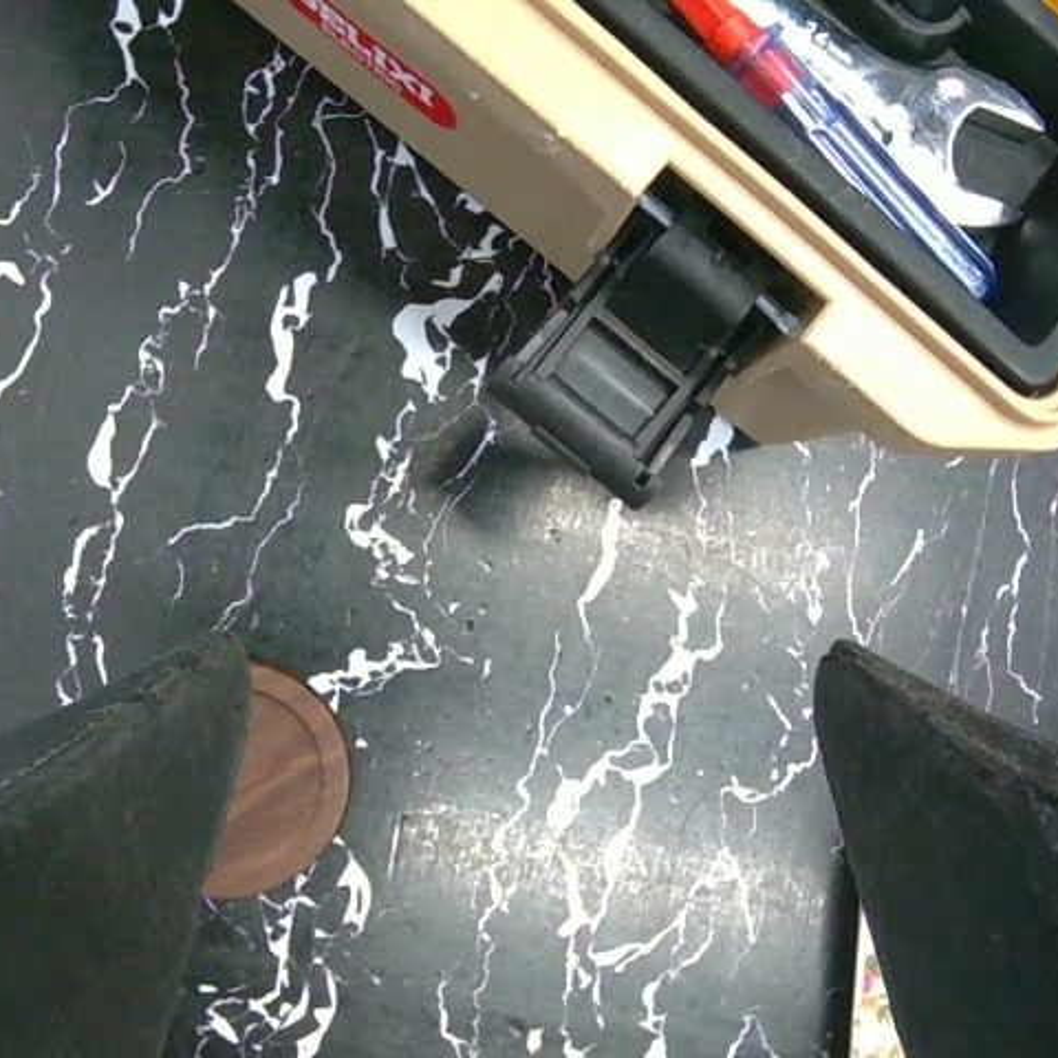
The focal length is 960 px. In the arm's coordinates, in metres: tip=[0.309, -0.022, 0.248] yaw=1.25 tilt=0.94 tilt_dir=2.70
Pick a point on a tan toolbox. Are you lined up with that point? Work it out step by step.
Tan toolbox: pixel (552, 98)
Spot straight below the gripper: (444, 612)
Error right in the image ≈ 0.013 m
Error up in the image ≈ 0.120 m
Image right, in the arm's axes = (cos(yaw), sin(yaw)) = (cos(1.25), sin(1.25)) = (0.315, 0.949)
Image up, in the arm's axes = (-sin(yaw), cos(yaw)) = (-0.949, 0.315)
Move = error right × image right + error up × image up = 0.013 × (0.315, 0.949) + 0.120 × (-0.949, 0.315) = (-0.110, 0.050) m
Target = tip + move = (0.309, -0.022) + (-0.110, 0.050) = (0.199, 0.028) m
Distance to move = √((-0.110)² + 0.050²) = 0.121 m
Lined up (within 0.02 m)? 0.121 ≥ 0.02, so no
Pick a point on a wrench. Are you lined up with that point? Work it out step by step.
Wrench: pixel (915, 104)
Spot straight below the gripper: (444, 612)
Error right in the image ≈ 0.125 m
Error up in the image ≈ 0.148 m
Image right, in the arm's axes = (cos(yaw), sin(yaw)) = (cos(1.25), sin(1.25)) = (0.315, 0.949)
Image up, in the arm's axes = (-sin(yaw), cos(yaw)) = (-0.949, 0.315)
Move = error right × image right + error up × image up = 0.125 × (0.315, 0.949) + 0.148 × (-0.949, 0.315) = (-0.101, 0.165) m
Target = tip + move = (0.309, -0.022) + (-0.101, 0.165) = (0.208, 0.143) m
Distance to move = √((-0.101)² + 0.165²) = 0.193 m
Lined up (within 0.02 m)? 0.193 ≥ 0.02, so no
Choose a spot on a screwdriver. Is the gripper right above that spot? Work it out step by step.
Screwdriver: pixel (746, 45)
Spot straight below the gripper: (444, 612)
Error right in the image ≈ 0.070 m
Error up in the image ≈ 0.154 m
Image right, in the arm's axes = (cos(yaw), sin(yaw)) = (cos(1.25), sin(1.25)) = (0.315, 0.949)
Image up, in the arm's axes = (-sin(yaw), cos(yaw)) = (-0.949, 0.315)
Move = error right × image right + error up × image up = 0.070 × (0.315, 0.949) + 0.154 × (-0.949, 0.315) = (-0.124, 0.115) m
Target = tip + move = (0.309, -0.022) + (-0.124, 0.115) = (0.185, 0.093) m
Distance to move = √((-0.124)² + 0.115²) = 0.169 m
Lined up (within 0.02 m)? 0.169 ≥ 0.02, so no
